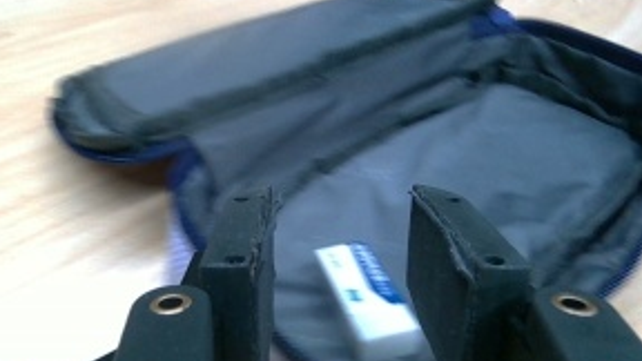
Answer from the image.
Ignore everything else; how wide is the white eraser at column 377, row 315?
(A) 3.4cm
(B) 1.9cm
(B) 1.9cm
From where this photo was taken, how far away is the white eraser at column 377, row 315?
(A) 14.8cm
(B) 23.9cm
(A) 14.8cm
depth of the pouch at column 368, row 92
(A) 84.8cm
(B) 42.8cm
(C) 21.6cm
(C) 21.6cm
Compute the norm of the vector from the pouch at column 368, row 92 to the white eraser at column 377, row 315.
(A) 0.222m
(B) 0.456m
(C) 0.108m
(C) 0.108m
